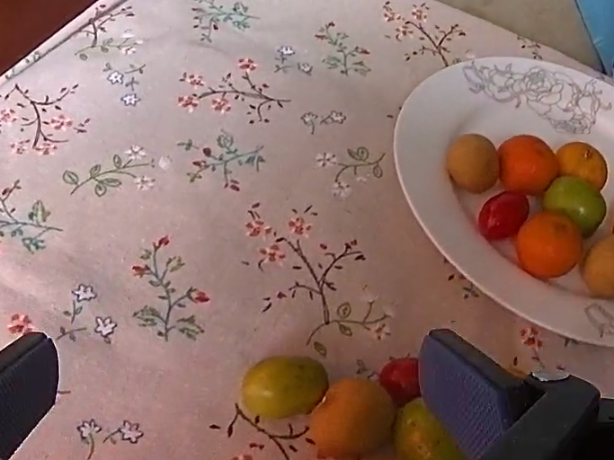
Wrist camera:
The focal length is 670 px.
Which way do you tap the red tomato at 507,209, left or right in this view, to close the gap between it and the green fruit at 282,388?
left

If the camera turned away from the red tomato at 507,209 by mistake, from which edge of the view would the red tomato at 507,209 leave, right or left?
right

